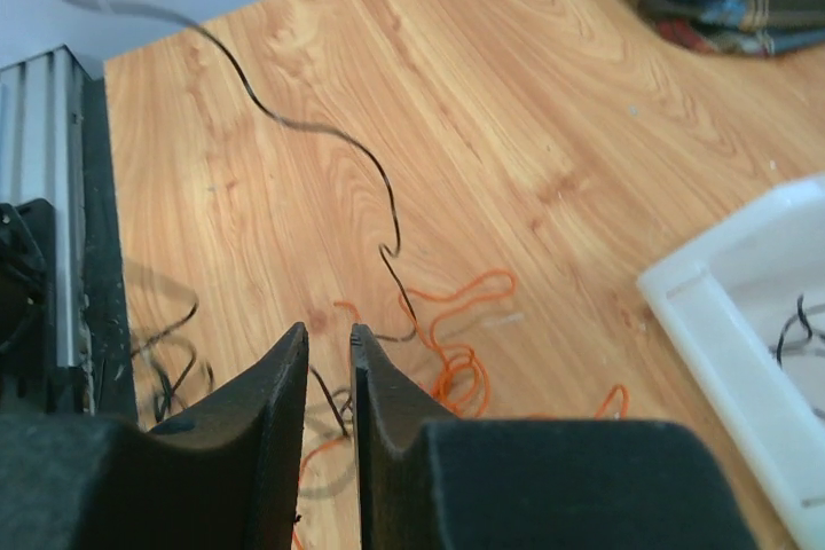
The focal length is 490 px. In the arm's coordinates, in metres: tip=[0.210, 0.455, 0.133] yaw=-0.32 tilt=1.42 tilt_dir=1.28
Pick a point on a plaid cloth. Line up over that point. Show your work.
Plaid cloth: pixel (748, 28)
Going straight down, the gripper lands at: (379, 433)
Gap right in the picture ≈ 0.250 m
Gap up in the picture ≈ 0.241 m
Picture right, in the arm's axes = (cos(yaw), sin(yaw)) = (cos(-0.32), sin(-0.32)) = (0.949, -0.315)
Picture up, in the arm's axes = (-sin(yaw), cos(yaw)) = (0.315, 0.949)
Move = gap right × picture right + gap up × picture up = 0.250 × (0.949, -0.315) + 0.241 × (0.315, 0.949) = (0.313, 0.150) m
New position = tip + move = (0.210, 0.455) + (0.313, 0.150) = (0.523, 0.605) m
Length of the move = √(0.313² + 0.150²) = 0.347 m
Already lined up (within 0.02 m)? 0.347 ≥ 0.02, so no
